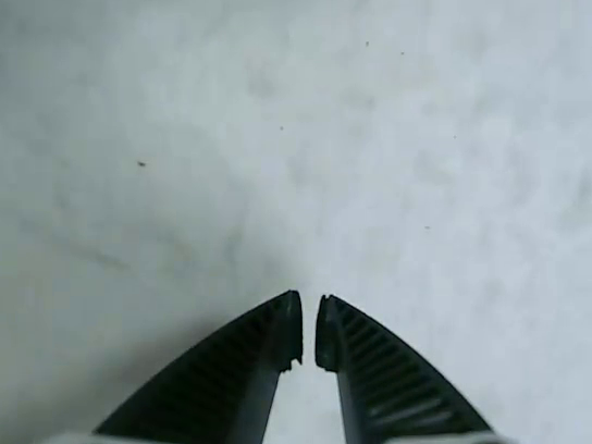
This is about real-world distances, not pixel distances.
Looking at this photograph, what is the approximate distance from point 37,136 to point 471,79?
14.1cm

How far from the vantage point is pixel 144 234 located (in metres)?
0.148

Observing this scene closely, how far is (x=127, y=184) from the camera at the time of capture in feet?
0.488

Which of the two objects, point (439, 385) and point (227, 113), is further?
point (227, 113)

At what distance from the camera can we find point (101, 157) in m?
0.148

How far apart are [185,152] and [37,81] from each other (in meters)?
0.045

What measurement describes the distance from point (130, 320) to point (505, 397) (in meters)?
0.125

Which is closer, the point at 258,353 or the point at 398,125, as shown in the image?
the point at 258,353

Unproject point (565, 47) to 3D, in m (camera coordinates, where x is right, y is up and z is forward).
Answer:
(0.098, 0.064, 0.175)

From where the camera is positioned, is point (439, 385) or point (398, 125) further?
point (398, 125)

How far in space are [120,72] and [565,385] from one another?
7.09 inches

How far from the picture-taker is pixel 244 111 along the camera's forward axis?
0.157 metres

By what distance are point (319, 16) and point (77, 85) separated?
0.257 ft

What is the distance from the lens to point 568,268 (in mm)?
171

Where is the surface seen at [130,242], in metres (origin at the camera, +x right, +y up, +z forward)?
(-0.049, -0.006, 0.148)

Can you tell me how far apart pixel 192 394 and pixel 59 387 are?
67mm

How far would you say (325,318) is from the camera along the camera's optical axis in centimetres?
11.9

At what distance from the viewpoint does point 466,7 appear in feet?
0.570

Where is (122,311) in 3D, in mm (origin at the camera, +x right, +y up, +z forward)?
(-50, -26, 146)

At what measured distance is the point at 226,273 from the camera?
152 mm

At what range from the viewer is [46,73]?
0.147m
